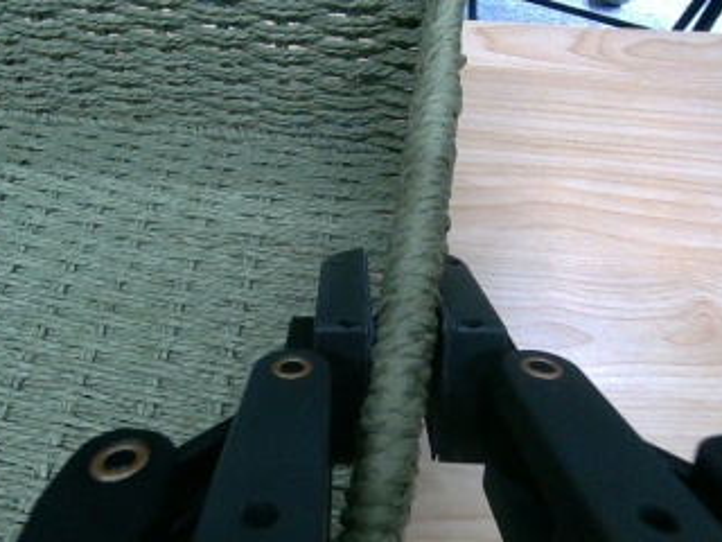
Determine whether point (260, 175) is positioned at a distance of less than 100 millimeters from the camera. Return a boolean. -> false
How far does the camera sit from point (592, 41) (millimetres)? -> about 279 millimeters
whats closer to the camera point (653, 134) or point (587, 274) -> point (587, 274)
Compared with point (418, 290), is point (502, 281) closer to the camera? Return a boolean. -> false
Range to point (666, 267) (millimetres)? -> about 206 millimeters
